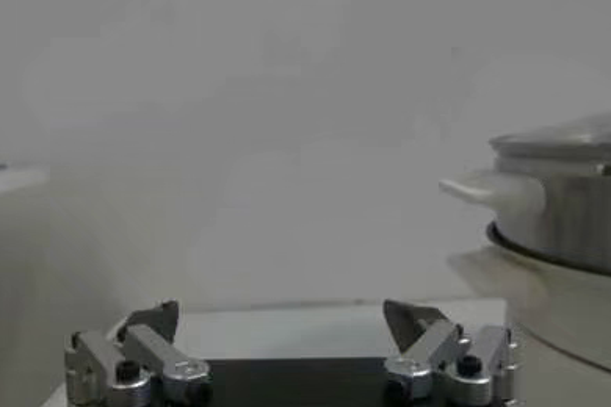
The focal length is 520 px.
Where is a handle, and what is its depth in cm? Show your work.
Position in the image: (506, 191)
Edge pixels: (443, 180), (544, 201)
Apparent span = √((544 - 443)² + (201 - 180)²) = 103 px
True span ≈ 6.9 cm
Distance from the camera = focal length · true span / apparent span = 520 · 6.9 / 103 = 34.8 cm
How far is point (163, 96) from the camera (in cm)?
66.8
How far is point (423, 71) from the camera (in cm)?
64.7
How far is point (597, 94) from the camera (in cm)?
63.6
